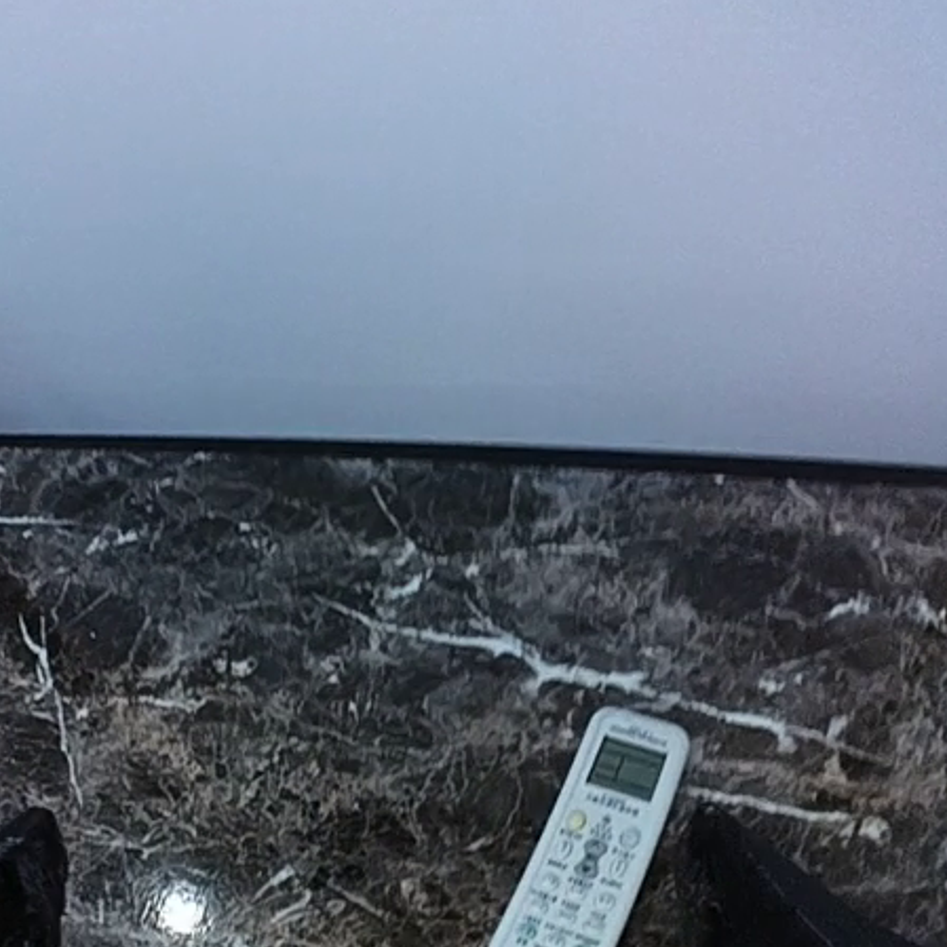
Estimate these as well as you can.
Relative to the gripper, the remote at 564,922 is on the right.
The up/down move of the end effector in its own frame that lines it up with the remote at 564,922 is 180 mm down.
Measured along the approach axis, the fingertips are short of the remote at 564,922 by 89 mm.
